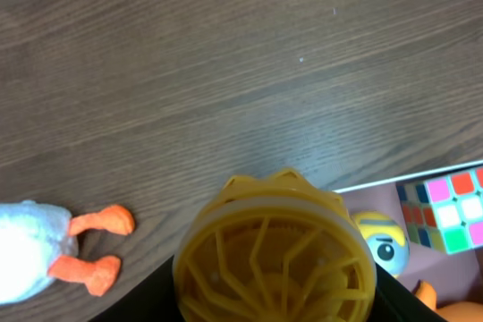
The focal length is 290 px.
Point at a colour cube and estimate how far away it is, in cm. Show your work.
Location: (458, 218)
Opposite edges: (448, 175), (466, 249)
Span in pixels = sqrt((466 - 448)**2 + (249 - 175)**2) = 76 px
Real span ~ 5.6 cm
Distance from the camera = focal length * real span / span in pixels = 290 * 5.6 / 76 = 21.4 cm
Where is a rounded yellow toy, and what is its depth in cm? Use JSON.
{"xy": [273, 262], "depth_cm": 6.9}
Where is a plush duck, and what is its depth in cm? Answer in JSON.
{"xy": [35, 228], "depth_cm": 21.7}
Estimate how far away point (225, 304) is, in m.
0.068
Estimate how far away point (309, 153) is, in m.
0.280
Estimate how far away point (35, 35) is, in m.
0.298
